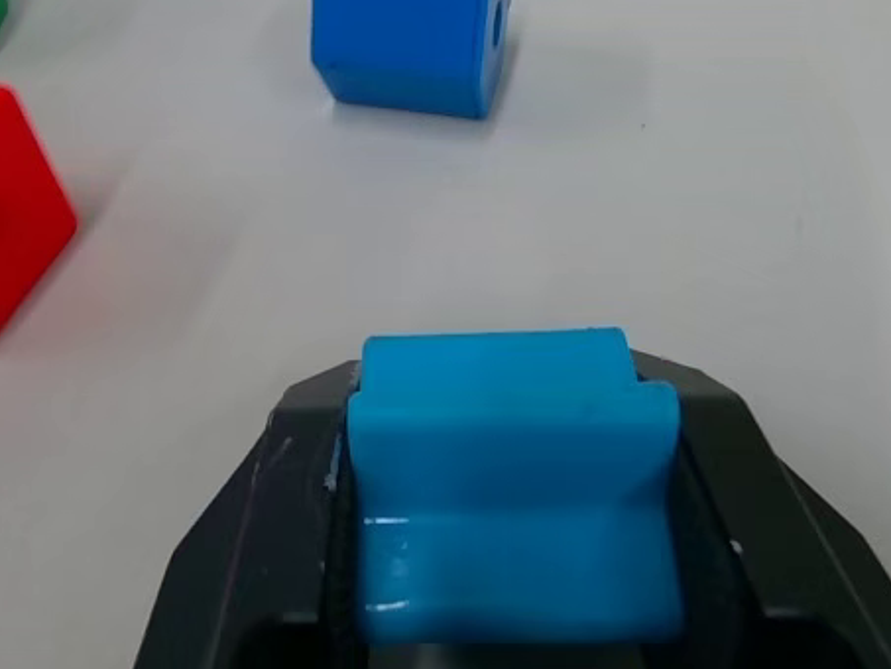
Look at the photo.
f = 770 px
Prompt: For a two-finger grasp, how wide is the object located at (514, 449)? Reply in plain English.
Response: Just about 2.8cm.

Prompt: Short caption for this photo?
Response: Gripper above a white table

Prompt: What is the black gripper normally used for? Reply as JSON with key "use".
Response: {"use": "grasping and holding objects"}

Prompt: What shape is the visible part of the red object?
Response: It has straight edges that meet at an angular corner pointing right.

